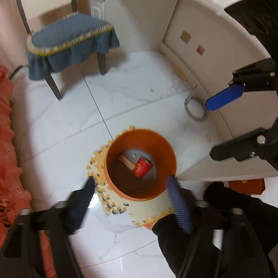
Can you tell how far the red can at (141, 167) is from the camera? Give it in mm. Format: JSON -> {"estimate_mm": 564}
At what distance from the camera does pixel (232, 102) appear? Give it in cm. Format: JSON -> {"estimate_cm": 68.2}
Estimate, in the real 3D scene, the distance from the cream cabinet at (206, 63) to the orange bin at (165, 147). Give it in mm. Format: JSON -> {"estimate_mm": 736}
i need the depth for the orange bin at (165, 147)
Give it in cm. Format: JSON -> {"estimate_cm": 42.8}
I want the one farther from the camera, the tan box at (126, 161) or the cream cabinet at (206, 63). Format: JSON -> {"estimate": "cream cabinet"}
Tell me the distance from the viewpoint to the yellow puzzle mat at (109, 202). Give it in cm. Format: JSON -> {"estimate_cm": 59.3}
